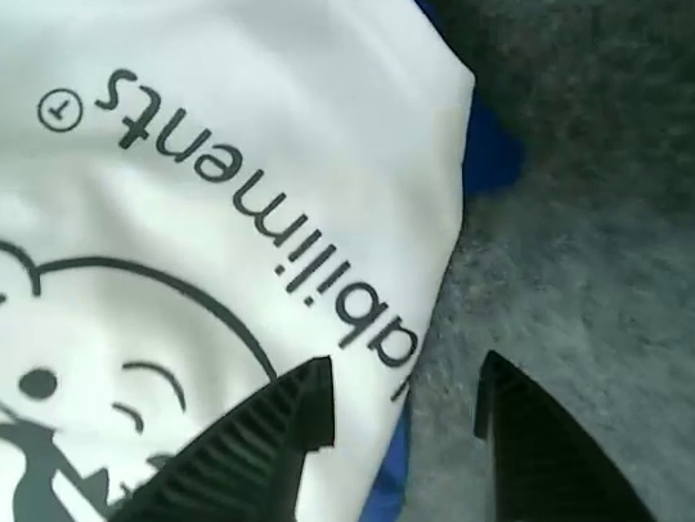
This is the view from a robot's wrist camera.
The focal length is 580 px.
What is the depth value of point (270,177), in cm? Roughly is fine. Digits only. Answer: 16
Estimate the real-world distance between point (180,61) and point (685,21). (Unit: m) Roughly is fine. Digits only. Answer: 0.14
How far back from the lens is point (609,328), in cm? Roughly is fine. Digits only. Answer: 17
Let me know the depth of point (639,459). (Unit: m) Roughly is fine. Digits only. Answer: 0.17
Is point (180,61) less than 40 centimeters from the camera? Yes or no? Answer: Yes
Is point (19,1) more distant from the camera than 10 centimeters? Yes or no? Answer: Yes
